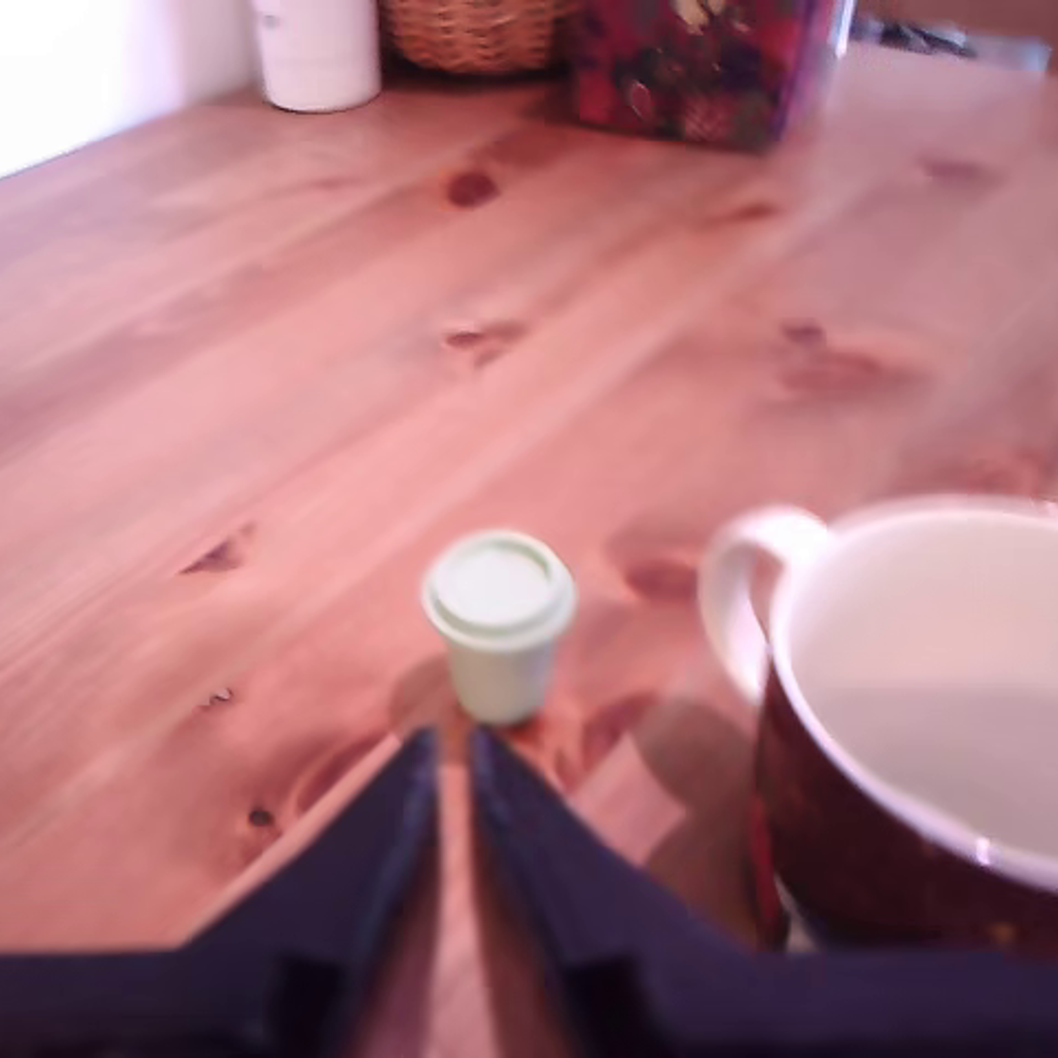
[request] Edge to edge, how wide is the cup at pixel x=499, y=594?
[reply] approximately 33 millimetres
[request] The cup at pixel x=499, y=594 — real length?
[reply] approximately 48 millimetres
[request] Depth estimate for the cup at pixel x=499, y=594, please.
[reply] approximately 235 millimetres
